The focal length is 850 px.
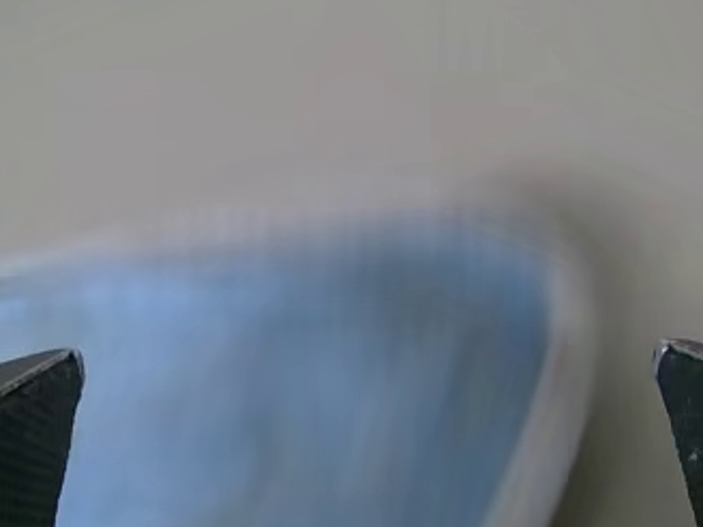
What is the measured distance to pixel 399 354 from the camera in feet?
0.535

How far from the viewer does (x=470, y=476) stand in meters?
0.141

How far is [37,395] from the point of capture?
0.086 metres

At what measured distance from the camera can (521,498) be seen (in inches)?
5.26

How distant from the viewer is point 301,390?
17.3cm

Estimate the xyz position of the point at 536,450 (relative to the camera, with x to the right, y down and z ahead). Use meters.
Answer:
(0.029, 0.030, 0.137)

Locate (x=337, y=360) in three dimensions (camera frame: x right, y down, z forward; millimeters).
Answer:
(-3, 20, 172)

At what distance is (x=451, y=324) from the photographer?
16.0cm

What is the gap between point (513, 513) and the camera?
0.438ft

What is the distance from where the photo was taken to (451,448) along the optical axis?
0.146 m

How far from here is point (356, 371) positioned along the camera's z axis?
0.167 meters
